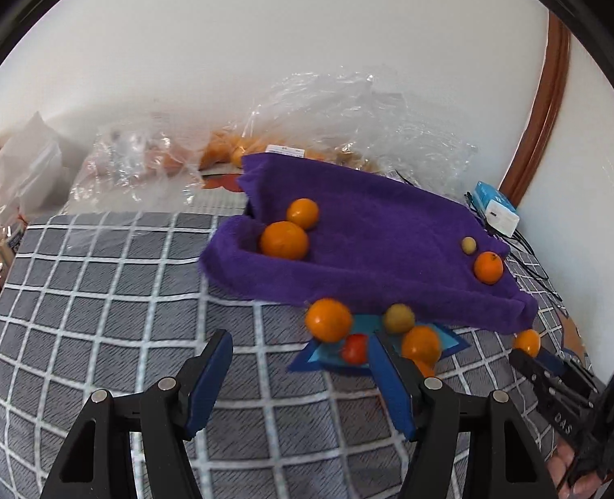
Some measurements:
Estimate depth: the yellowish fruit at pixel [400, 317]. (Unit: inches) Depth: 7.1 in.
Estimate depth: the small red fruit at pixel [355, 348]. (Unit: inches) Depth: 6.1 in.
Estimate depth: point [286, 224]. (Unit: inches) Depth: 8.3 in.
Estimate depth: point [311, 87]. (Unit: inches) Depth: 13.0 in.
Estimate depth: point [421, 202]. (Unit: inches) Depth: 13.8 in.
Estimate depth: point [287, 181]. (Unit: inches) Depth: 12.2 in.
